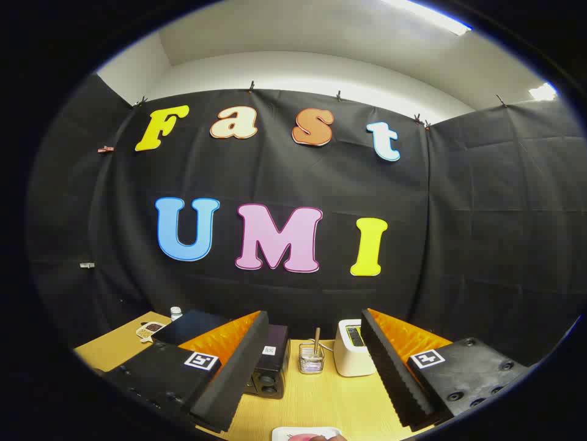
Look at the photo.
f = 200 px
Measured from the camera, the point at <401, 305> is 83.3 cm away.
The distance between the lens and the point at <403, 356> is 6.6 cm.
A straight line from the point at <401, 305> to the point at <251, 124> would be 130.9 cm long.
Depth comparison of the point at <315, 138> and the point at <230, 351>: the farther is the point at <315, 138>.
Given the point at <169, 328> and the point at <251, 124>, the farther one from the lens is the point at <251, 124>.
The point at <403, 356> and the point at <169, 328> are 60.5 cm apart.
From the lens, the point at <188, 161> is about 85.8 cm away.
